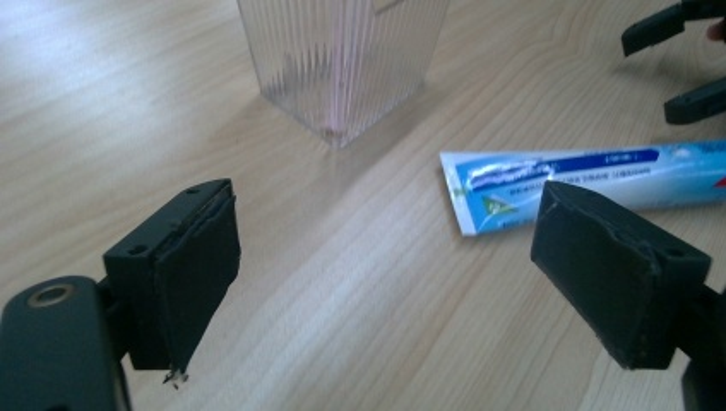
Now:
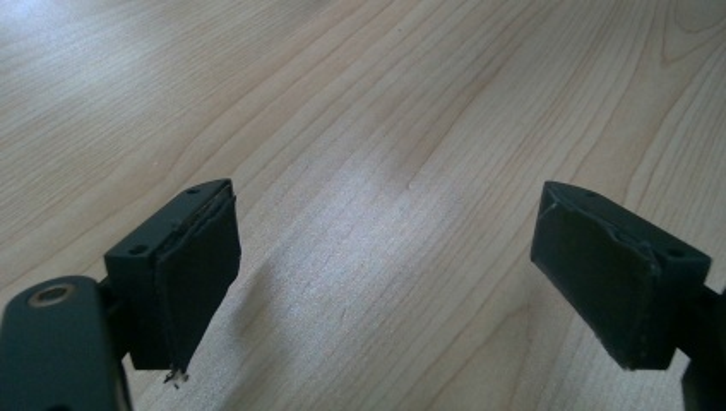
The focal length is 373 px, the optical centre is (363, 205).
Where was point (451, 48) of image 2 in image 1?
[455, 231]
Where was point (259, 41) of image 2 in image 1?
[303, 219]
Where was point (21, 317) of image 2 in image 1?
on the gripper
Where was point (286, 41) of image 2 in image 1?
[325, 220]
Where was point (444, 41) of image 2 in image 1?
[450, 224]
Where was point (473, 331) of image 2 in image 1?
out of view
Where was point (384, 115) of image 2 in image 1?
[402, 295]
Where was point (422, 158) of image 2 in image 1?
[431, 338]
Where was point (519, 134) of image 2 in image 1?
[507, 317]
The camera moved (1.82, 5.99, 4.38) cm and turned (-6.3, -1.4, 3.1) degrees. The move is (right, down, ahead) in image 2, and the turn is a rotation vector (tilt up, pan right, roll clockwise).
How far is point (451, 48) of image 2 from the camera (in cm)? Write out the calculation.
Same point in image 1: (455, 231)
Lens distortion: small
With the camera's turn undone = (455, 231) rotated by (6.3, 1.4, -3.1) degrees = (465, 185)
Disparity in y = 185 - 48 = 137 px
Pixels from centre = 185 - 205 = -20 px
Depth = (focal length * move down - pixels from centre * move ahead) / disparity = (373 * 5.99 - (-20) * 4.38) / 137 = (2234.27 - (-87.6)) / 137 = 2321.87 / 137 = 16.9 cm
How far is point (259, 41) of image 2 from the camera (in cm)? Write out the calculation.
Same point in image 1: (303, 219)
Lens distortion: small
With the camera's turn undone = (303, 219) rotated by (6.3, 1.4, -3.1) degrees = (312, 181)
Disparity in y = 181 - 41 = 140 px
Pixels from centre = 181 - 205 = -24 px
Depth = (focal length * move down - pixels from centre * move ahead) / disparity = (373 * 5.99 - (-24) * 4.38) / 140 = (2234.27 - (-105.12)) / 140 = 2339.39 / 140 = 16.7 cm
